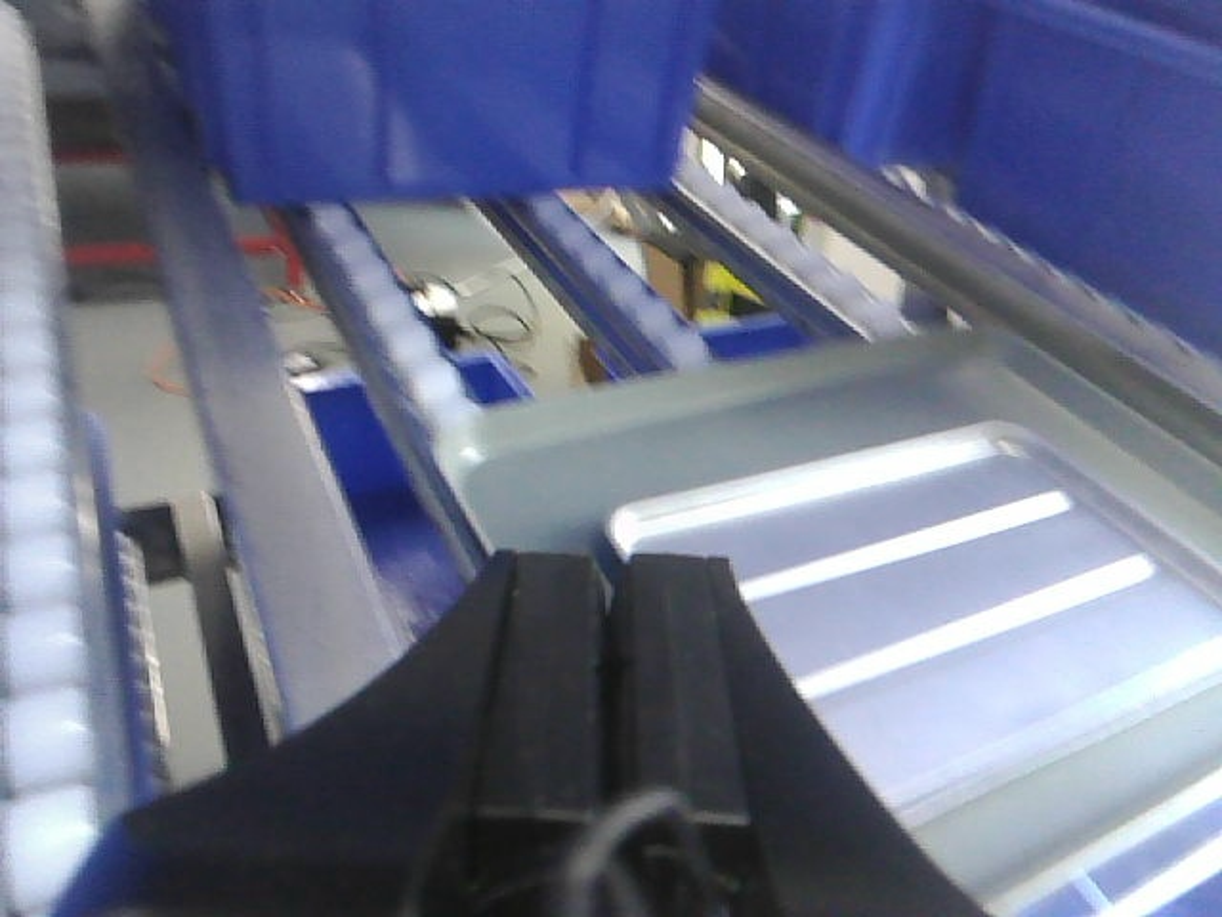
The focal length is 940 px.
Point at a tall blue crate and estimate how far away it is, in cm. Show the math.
Location: (325, 100)
Edge pixels: (189, 101), (690, 101)
Span in pixels = 690 - 189 = 501 px
Real span ≈ 30.8 cm
Depth = focal length × real span / span in pixels = 940 × 30.8 / 501 = 57.8 cm
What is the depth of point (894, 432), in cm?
46.6
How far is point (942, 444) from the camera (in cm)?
46.3
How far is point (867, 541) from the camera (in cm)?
40.0
